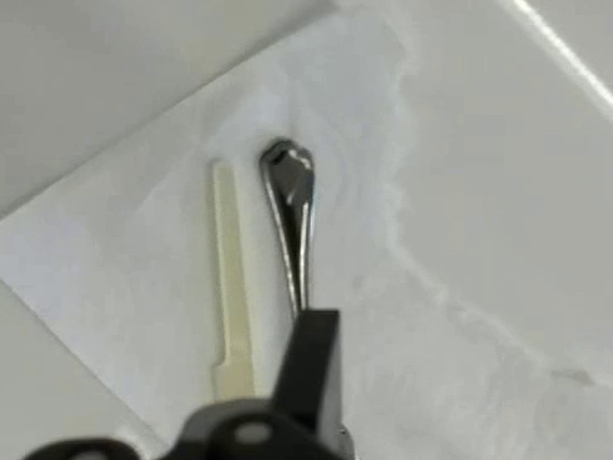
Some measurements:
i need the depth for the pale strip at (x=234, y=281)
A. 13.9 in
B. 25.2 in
A.
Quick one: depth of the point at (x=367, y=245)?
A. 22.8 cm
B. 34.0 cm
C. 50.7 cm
B.
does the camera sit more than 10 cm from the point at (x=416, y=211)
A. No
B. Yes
B.
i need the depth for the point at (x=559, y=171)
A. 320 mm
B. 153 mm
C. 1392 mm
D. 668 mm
A.
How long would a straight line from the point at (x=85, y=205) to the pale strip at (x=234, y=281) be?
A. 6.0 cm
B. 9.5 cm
A.
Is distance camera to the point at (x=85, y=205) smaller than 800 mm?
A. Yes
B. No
A.
